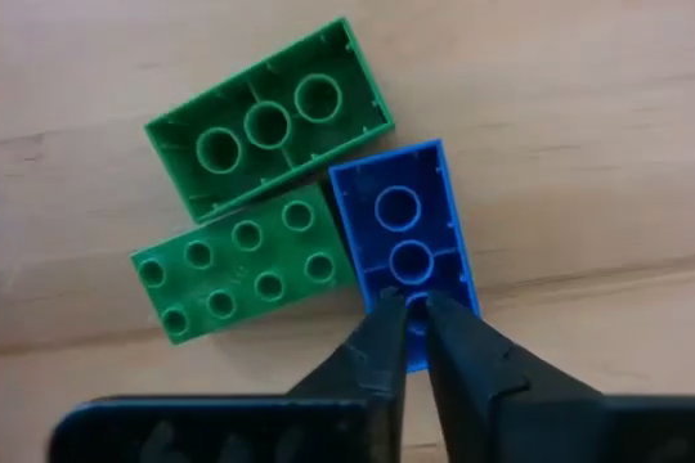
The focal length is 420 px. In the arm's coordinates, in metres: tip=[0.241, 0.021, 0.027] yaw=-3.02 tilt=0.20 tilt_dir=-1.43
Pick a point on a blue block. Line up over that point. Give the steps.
Blue block: at (416, 290)
Going straight down, the gripper lands at: (409, 279)
Offset right in the picture ≈ 0.000 m
Offset up in the picture ≈ 0.004 m
Picture right, in the arm's axes = (cos(yaw), sin(yaw)) = (cos(-3.02), sin(-3.02)) = (-0.993, -0.121)
Picture up, in the arm's axes = (-sin(yaw), cos(yaw)) = (0.121, -0.993)
Move = offset right × picture right + offset up × picture up = 0.000 × (-0.993, -0.121) + 0.004 × (0.121, -0.993) = (0.000, -0.004) m
Goal = tip + move = (0.241, 0.021) + (0.000, -0.004) = (0.241, 0.017) m
Length of the move = √(0.000² + (-0.004)²) = 0.004 m
Lined up before moving (within 0.02 m)? 0.004 < 0.02, so yes
